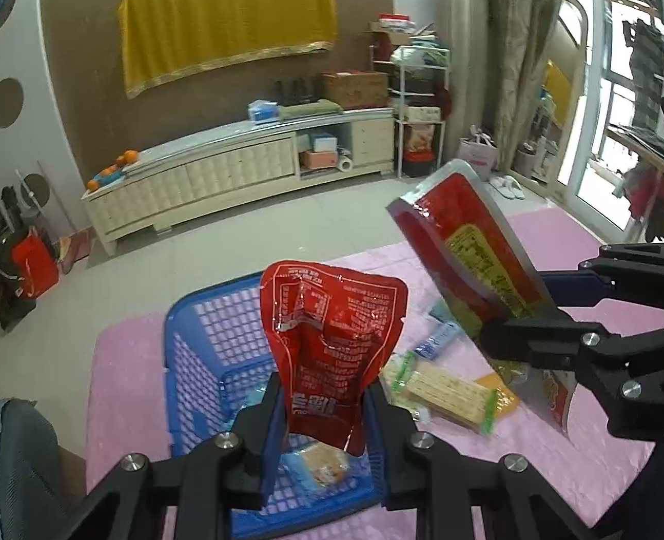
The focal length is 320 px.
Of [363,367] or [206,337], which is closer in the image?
[363,367]

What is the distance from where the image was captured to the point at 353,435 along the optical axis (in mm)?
106

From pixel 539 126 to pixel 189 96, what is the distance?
2.56m

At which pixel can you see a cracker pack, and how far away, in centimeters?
(446, 396), 32.3 centimeters

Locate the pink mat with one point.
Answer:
[574, 493]

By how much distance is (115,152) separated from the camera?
54.17 inches

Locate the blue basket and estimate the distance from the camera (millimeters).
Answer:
(199,344), 335 millimeters

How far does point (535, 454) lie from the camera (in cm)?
26.9

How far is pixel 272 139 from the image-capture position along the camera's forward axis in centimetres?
141.1

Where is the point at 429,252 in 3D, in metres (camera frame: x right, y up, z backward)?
(0.037, 0.007, -0.117)

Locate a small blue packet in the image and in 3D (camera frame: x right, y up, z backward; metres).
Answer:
(441,336), at (0.145, -0.087, -0.394)

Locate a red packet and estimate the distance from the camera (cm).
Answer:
(333, 339), 10.7 cm

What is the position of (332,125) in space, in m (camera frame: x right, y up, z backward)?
(0.009, 0.775, -1.563)

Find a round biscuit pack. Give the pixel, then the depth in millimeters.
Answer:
[325,467], 262 millimeters

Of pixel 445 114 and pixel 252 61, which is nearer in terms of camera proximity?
pixel 252 61

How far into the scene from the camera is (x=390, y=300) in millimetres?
116

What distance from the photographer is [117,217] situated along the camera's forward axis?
127.6 cm

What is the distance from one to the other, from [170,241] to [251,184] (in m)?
0.50

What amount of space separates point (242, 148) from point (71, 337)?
1153 millimetres

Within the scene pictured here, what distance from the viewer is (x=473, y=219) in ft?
0.42

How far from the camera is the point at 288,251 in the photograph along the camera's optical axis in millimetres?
1284

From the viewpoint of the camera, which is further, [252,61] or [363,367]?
[252,61]

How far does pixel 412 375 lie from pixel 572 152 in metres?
1.96
